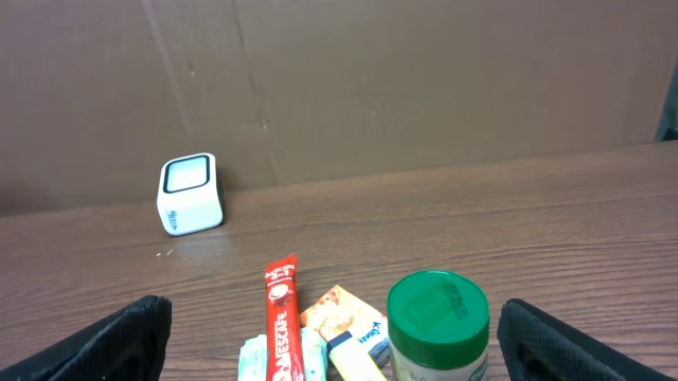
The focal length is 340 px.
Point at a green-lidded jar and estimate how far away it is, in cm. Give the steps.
Pixel: (436, 303)
Opposite edges: (389, 325), (488, 325)
Size in pixels = 488 - 389 = 99 px
Real size ≈ 5.8 cm
Depth = focal length × real size / size in pixels = 340 × 5.8 / 99 = 19.9 cm
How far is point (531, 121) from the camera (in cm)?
56.5
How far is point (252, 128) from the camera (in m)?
0.607
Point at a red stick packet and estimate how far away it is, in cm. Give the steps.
Pixel: (283, 333)
Opposite edges: (266, 318), (298, 318)
Size in pixels = 298 - 266 = 32 px
Real size ≈ 2.7 cm
Depth = focal length × real size / size in pixels = 340 × 2.7 / 32 = 28.7 cm
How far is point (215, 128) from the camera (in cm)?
61.3
